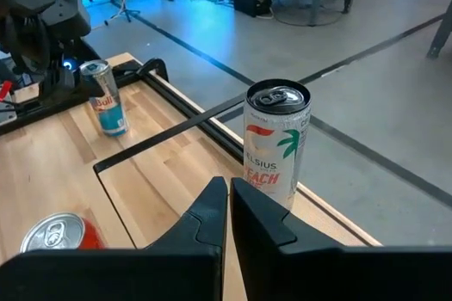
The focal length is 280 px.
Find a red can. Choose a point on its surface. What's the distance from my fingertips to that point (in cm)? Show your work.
Where the fingertips would meet: pixel (234, 192), depth: about 10.9 cm
Red can: pixel (64, 231), depth: about 24.8 cm
Forward = object depth - fingertip depth = 24.8 - 10.9 = 13.9 cm
Right of the fingertips: about -13.8 cm
Down from the fingertips: about 5.9 cm
Total distance = sqrt(forward^2 + right^2 + down^2) = sqrt(13.9^2 + (-13.8)^2 + 5.9^2) = 20.5 cm
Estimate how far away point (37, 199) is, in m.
0.438
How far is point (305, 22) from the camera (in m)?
2.986
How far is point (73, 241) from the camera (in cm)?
24.0
